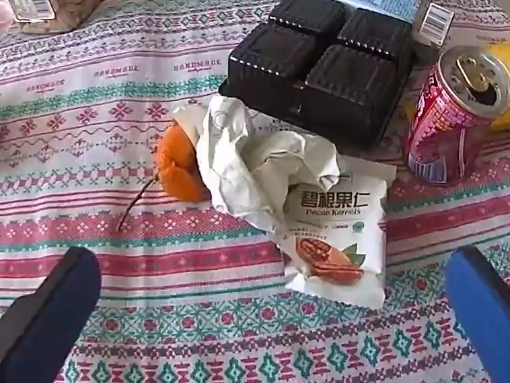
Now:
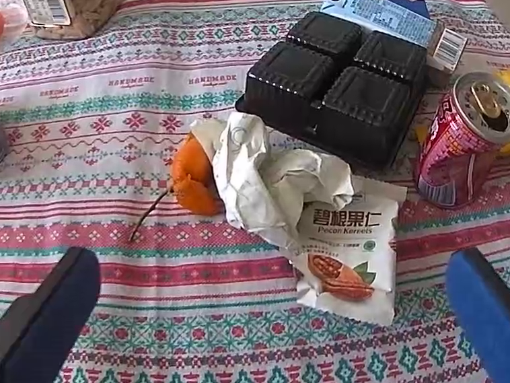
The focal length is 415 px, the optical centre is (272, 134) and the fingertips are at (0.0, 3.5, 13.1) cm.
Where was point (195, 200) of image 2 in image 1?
[181, 187]
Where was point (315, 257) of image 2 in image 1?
[303, 240]
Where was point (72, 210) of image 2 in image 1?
[60, 203]
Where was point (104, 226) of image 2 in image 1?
[92, 218]
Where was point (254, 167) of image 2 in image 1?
[236, 151]
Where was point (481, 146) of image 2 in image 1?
[469, 120]
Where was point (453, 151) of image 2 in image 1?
[440, 126]
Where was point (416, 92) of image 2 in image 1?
[403, 69]
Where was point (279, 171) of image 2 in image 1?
[262, 154]
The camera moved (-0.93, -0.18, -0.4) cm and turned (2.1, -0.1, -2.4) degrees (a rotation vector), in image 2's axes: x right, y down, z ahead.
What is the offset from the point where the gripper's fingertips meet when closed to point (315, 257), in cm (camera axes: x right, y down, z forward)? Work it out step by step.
Match in image 1: (303, 240)
Lens distortion: small
Without the rotation = (303, 240) rotated by (-2.1, 0.1, 2.4) degrees = (299, 258)
Shift in x = 299 − 315 = -16 px
Pixels from centre = 299 − 272 = 27 px
Depth = (focal length × move right − pixels from centre × move ahead) / shift = (415 × (-0.93) − 27 × (-0.4)) / (-16) = (-385.95 − (-10.8)) / (-16) = -375.15 / (-16) = 23.4 cm
Right of the camera ≈ 2.5 cm
Down from the camera ≈ 7.2 cm
Offset = (right, down, depth) − fingertips = (2.5, 7.2, 23.4) − (0.0, 3.5, 13.1) = (2.5, 3.7, 10.3) cm
Between the fingers? no
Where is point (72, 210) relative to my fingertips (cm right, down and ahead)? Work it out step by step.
Match in image 1: (60, 203)
Lens distortion: too large to triangulate
Estimated depth ≈ 24.9 cm
Right of the camera ≈ -13.2 cm
Down from the camera ≈ 5.0 cm
Offset = (right, down, depth) − fingertips = (-13.2, 5.0, 24.9) − (0.0, 3.5, 13.1) = (-13.2, 1.5, 11.8) cm
Between the fingers? no
